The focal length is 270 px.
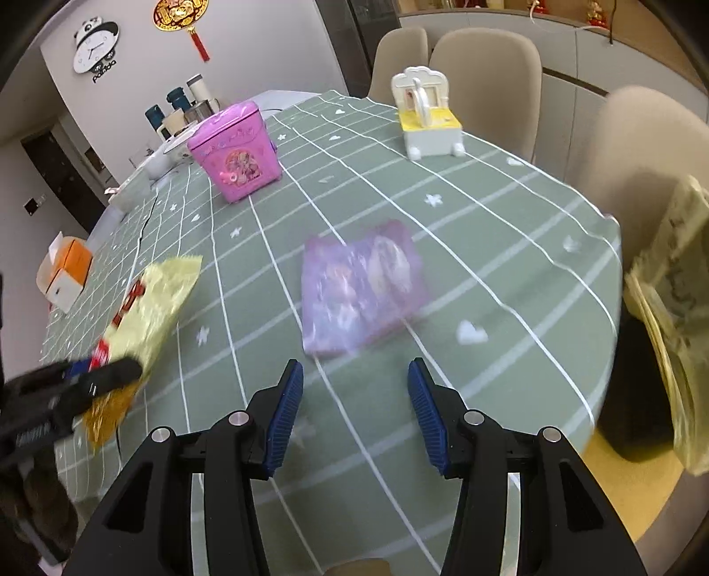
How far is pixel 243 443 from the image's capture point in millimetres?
68

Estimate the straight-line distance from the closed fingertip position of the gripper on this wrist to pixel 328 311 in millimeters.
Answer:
44

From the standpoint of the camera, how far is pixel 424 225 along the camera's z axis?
178 mm

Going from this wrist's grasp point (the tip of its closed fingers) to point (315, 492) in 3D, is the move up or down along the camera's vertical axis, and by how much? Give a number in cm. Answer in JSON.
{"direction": "down", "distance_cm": 5.5}

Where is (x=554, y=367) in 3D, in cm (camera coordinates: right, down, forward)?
(9.7, 3.4, 10.4)

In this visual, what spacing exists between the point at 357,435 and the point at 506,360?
79 mm

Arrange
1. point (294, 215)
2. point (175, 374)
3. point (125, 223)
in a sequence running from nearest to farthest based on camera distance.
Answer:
point (175, 374)
point (294, 215)
point (125, 223)

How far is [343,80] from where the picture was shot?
1.566 metres

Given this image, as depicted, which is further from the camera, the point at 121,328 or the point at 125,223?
the point at 125,223

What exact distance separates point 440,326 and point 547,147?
0.952 metres

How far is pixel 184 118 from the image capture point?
68.3cm

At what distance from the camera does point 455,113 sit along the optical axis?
68.4cm

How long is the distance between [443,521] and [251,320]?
0.160 meters

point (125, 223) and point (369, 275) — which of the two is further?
point (125, 223)

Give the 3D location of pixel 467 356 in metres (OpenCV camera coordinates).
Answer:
(0.054, 0.028, 0.122)

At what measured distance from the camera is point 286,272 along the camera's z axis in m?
0.186

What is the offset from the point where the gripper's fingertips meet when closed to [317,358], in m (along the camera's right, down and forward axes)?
(-0.022, -0.004, 0.015)

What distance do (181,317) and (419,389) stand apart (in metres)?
0.195

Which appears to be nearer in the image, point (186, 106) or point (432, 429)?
point (432, 429)

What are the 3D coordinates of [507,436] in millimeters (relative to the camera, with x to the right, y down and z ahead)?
(48, 44, 70)

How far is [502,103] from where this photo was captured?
20.50 inches

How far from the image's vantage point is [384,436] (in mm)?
113

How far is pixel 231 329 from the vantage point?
17.2cm

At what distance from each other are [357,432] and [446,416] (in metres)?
0.053

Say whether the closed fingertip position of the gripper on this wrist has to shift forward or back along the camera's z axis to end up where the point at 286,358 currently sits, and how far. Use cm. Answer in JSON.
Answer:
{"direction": "forward", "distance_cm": 2.0}

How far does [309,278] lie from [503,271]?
11.9 centimetres

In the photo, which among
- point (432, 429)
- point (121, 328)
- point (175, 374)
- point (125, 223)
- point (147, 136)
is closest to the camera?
point (432, 429)
